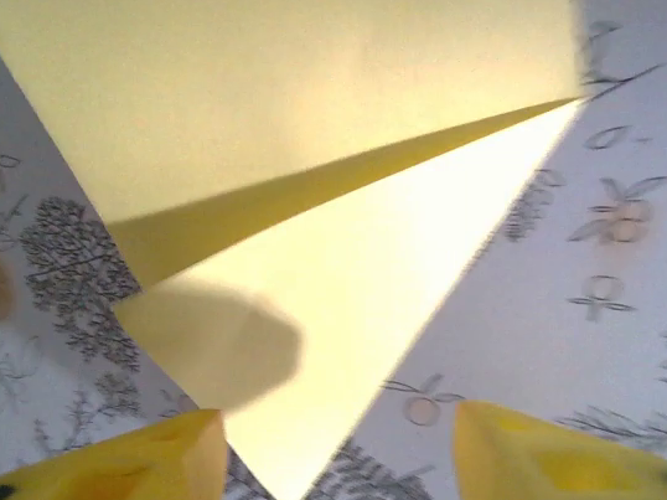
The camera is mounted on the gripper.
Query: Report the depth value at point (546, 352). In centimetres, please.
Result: 10.8 centimetres
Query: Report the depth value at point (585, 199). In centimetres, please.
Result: 9.7 centimetres
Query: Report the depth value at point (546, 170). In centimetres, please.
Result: 9.9 centimetres
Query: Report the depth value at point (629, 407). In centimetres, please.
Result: 10.5 centimetres
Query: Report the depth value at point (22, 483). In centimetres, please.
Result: 6.5 centimetres
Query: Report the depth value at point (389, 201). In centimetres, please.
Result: 11.0 centimetres
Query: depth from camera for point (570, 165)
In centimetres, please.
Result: 9.7 centimetres
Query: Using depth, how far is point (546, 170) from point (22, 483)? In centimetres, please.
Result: 10.4 centimetres
